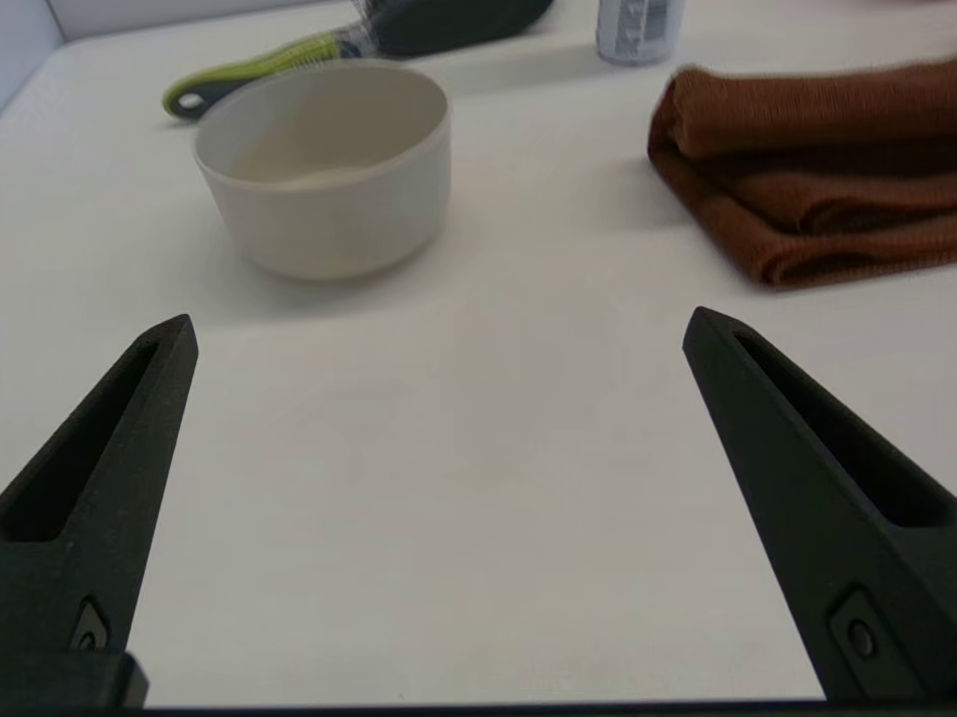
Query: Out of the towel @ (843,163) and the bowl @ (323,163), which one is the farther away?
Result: The bowl.
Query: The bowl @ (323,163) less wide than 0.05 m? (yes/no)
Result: No.
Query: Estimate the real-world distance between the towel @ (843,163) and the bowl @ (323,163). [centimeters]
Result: 24.1 cm.
